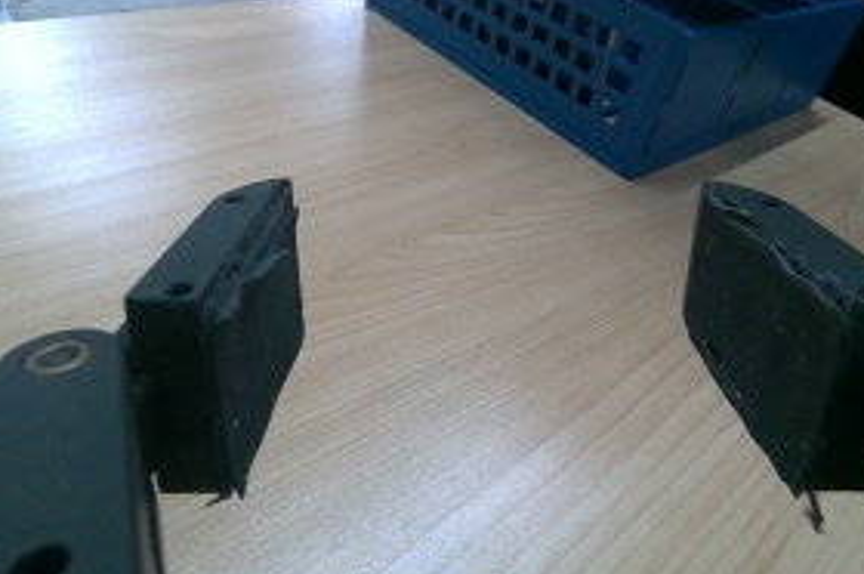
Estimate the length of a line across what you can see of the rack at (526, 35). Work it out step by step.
True size ≈ 32.9 cm
Edges: (393, 23), (859, 23)
Apparent size = 859 - 393 = 466 px
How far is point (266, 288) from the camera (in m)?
0.09
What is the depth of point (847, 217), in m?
0.40
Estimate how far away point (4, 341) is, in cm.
21.8
